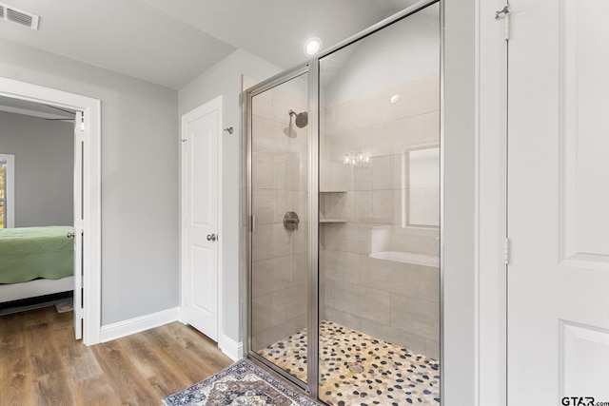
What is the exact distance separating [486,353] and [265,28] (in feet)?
8.03

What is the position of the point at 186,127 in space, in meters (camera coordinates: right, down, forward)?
(-1.25, -0.79, 3.03)

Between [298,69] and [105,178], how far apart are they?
2061mm

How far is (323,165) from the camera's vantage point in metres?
1.98

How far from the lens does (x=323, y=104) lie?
2.04 meters

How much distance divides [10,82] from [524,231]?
3.46m

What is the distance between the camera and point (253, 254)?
7.64ft

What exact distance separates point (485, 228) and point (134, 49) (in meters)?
2.81

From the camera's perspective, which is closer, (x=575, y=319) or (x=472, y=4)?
(x=575, y=319)

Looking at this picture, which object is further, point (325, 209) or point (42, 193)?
point (42, 193)

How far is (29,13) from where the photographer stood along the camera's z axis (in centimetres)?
192

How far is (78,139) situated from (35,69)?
591 millimetres

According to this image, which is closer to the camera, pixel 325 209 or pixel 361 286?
pixel 325 209

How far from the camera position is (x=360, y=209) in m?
2.57

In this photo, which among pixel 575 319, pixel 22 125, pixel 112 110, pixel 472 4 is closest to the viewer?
pixel 575 319

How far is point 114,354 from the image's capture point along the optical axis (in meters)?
2.41

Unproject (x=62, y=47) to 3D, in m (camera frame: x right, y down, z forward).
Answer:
(-1.96, -1.26, 2.32)

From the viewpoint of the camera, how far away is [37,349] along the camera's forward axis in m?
2.44

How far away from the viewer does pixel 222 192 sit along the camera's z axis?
2.54 metres

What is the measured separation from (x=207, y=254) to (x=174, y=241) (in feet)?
2.17

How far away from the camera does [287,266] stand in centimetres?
221

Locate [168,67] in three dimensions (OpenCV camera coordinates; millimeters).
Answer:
(-1257, -1252, 2656)

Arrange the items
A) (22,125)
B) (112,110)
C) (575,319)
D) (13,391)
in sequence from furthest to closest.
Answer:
(22,125)
(112,110)
(13,391)
(575,319)
